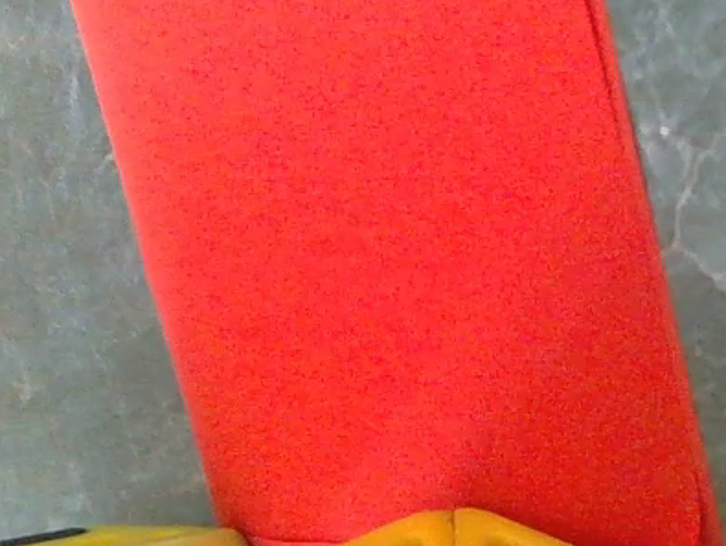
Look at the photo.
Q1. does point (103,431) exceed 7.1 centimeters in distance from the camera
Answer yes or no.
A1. Yes.

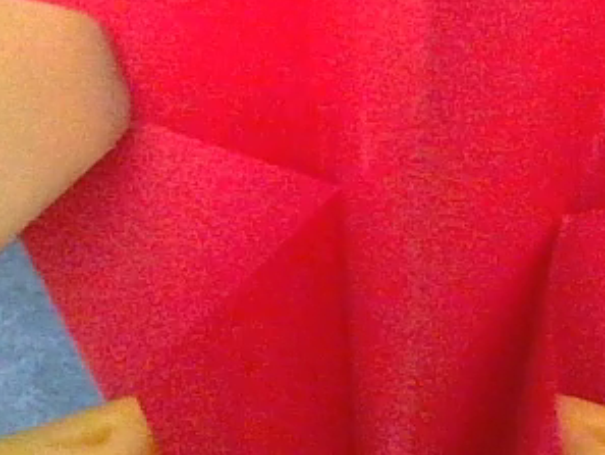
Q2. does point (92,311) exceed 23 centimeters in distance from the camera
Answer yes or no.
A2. No.

